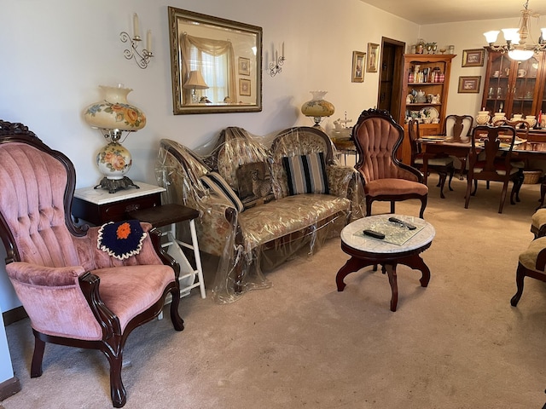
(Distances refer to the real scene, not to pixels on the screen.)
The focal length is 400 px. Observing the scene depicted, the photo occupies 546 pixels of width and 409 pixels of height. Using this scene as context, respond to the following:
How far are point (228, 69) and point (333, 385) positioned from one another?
8.74 ft

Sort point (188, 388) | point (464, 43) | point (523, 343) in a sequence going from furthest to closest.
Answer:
1. point (464, 43)
2. point (523, 343)
3. point (188, 388)

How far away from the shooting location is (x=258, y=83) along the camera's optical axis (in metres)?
3.85

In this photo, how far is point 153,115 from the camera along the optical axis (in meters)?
3.04

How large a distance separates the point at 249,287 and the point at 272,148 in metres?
1.50

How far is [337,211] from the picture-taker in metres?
3.57

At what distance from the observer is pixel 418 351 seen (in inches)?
84.7

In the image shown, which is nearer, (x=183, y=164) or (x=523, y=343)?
(x=523, y=343)

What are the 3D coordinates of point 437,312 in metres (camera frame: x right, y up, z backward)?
(1.04, -0.68, -2.54)

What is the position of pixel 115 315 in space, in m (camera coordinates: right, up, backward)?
(-0.69, -0.49, -1.76)

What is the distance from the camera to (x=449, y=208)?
15.8ft

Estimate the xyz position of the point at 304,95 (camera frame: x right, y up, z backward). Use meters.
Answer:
(0.36, 1.23, -4.51)

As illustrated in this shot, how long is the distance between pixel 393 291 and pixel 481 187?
4126 millimetres

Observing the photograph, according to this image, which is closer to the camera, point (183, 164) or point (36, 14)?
point (36, 14)

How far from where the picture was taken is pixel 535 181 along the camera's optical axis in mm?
5984

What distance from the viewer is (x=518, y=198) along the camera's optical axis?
5.12 metres

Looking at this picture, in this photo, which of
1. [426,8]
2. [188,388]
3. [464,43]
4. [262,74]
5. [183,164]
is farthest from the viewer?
[464,43]

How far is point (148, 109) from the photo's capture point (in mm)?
2998

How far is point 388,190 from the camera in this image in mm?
3988

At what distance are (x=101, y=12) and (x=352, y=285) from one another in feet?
8.21

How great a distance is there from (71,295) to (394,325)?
1756 mm

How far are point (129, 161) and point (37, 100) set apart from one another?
62 centimetres

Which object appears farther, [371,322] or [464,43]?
[464,43]
